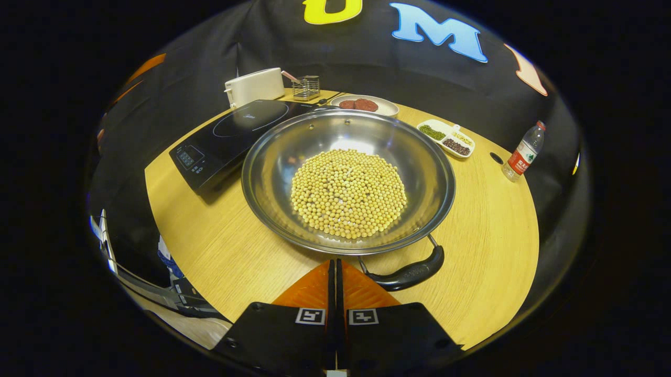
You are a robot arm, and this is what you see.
How far away from the viewer does the white toaster at <254, 87> sit? I need it in centimetres.
about 43.0 centimeters
Is the camera closer to the surface at <300, 289> than to the black induction cooktop at <236, 133>? (Y/N)
Y
The surface at <341, 86> — depth? I need it in centimetres.
about 63.0 centimeters
Tell me by how much the surface at <466, 111> is farther from the camera than the surface at <214, 243>. I need it in centimetres.
about 23.6 centimeters
How far away does the surface at <400, 100> sit from the point where this was shot? I need it in centimetres.
about 55.0 centimeters
what depth is the surface at <309, 144> at
I need it in centimetres.
about 27.8 centimeters
How far do you reckon the surface at <341, 86> is from the black induction cooktop at <236, 133>? I need it in centimetres.
about 59.1 centimeters
How far is the surface at <360, 286> from me, looking through this camera? I need it in centimetres.
about 9.8 centimeters
